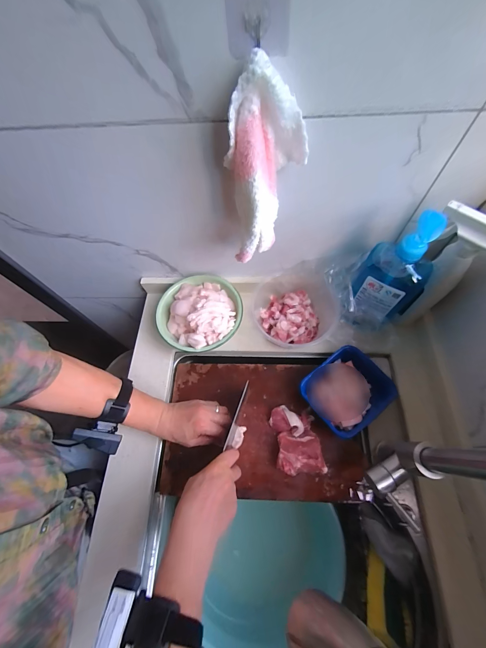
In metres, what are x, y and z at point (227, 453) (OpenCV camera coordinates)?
(-0.024, 0.201, 0.406)

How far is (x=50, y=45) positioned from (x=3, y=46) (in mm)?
55

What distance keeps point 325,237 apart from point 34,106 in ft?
1.460

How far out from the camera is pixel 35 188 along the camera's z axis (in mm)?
417

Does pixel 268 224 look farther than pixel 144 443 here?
No

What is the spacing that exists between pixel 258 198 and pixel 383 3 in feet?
0.720

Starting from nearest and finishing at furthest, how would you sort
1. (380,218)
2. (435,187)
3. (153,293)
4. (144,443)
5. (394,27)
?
(394,27)
(435,187)
(380,218)
(144,443)
(153,293)

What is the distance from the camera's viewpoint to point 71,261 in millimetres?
568

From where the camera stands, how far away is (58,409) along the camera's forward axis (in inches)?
14.33

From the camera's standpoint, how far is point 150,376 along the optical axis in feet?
1.782

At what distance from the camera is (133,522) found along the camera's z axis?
0.441 m

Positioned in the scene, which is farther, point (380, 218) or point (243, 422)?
point (243, 422)

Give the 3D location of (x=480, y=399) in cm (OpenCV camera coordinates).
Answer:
(36.8, 11.7, 40.5)

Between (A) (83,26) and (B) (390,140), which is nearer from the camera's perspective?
(A) (83,26)

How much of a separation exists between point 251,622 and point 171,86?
2.709 ft

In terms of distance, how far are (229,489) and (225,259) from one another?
420 millimetres

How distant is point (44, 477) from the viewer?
0.266 metres

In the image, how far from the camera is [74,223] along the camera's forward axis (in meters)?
0.481

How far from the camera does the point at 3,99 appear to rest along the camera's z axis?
311 millimetres

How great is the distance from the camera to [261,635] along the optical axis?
45.6 cm

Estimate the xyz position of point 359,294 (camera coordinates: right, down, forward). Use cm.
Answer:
(21.2, -5.4, 47.6)

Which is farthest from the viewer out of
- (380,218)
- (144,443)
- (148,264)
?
(148,264)

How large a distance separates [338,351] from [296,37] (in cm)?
44.1
